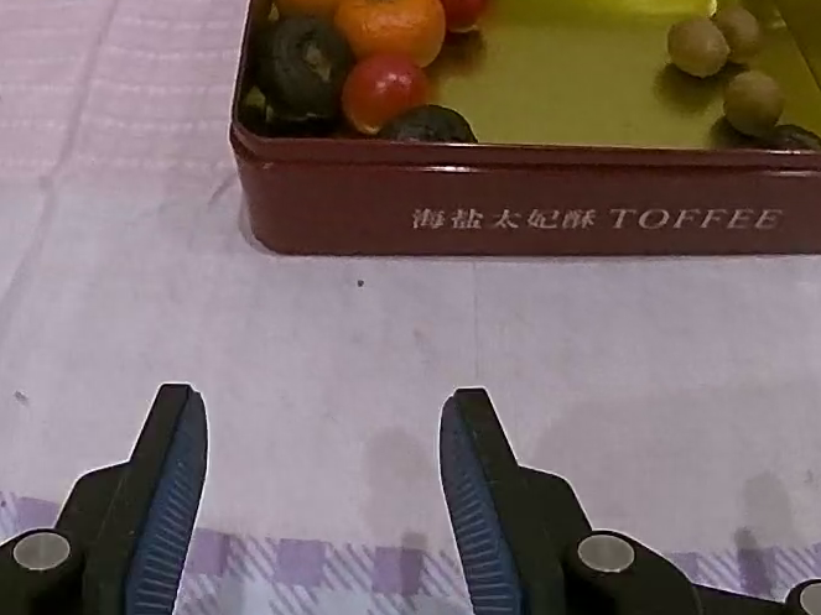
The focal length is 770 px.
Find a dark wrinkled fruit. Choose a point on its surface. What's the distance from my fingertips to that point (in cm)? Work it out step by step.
Where the fingertips would meet: at (319, 406), depth ≈ 13.1 cm
Dark wrinkled fruit: at (435, 115), depth ≈ 24.3 cm
Forward = object depth - fingertip depth = 24.3 - 13.1 = 11.2 cm
Right of the fingertips ≈ 3.7 cm
Down from the fingertips ≈ -6.4 cm
Distance = sqrt(forward^2 + right^2 + down^2) = sqrt(11.2^2 + 3.7^2 + (-6.4)^2) = 13.4 cm
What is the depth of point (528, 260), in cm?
23.9
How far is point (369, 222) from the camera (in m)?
0.231
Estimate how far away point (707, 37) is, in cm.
26.9
